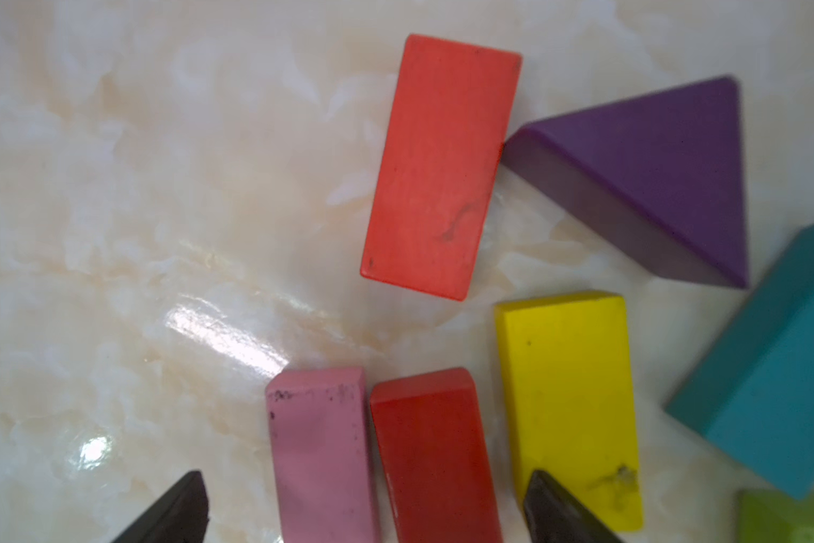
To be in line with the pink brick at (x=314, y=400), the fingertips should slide 0.016 m to the left.
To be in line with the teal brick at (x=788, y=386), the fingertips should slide 0.108 m to the right.
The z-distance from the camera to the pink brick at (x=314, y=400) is 0.105 m.
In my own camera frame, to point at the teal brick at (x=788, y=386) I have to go up.
